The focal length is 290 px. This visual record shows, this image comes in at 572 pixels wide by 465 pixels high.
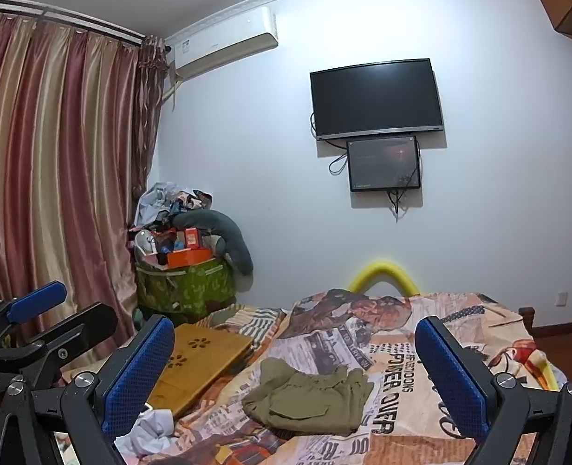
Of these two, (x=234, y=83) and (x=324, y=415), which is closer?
(x=324, y=415)

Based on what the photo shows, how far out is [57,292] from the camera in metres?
0.174

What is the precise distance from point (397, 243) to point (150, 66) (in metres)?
2.298

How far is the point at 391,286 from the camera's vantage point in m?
1.592

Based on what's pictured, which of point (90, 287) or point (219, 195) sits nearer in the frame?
point (90, 287)

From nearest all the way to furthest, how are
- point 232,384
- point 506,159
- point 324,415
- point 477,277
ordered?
point 324,415, point 232,384, point 506,159, point 477,277

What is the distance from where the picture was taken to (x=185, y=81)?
6.614 feet

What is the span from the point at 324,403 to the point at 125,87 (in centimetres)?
237.8

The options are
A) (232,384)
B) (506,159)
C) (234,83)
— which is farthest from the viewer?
(234,83)

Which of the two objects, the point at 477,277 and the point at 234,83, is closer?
the point at 477,277

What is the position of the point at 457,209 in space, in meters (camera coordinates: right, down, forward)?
(0.960, -0.136, 1.399)

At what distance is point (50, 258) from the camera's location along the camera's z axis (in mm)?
1238

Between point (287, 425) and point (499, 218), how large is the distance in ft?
5.048

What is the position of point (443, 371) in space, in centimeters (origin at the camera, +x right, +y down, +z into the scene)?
(5.7, 5.1, 8.4)

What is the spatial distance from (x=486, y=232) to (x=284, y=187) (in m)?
1.267

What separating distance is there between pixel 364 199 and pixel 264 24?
1333mm

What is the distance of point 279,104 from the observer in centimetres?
173.5

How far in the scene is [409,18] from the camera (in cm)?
130.3

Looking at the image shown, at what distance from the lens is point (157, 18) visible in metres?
1.644

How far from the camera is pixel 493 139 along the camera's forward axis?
124.8cm

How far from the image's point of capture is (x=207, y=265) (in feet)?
5.661

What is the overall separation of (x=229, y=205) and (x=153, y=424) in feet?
5.286

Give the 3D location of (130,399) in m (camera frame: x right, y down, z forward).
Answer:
(-0.055, 0.057, 0.077)
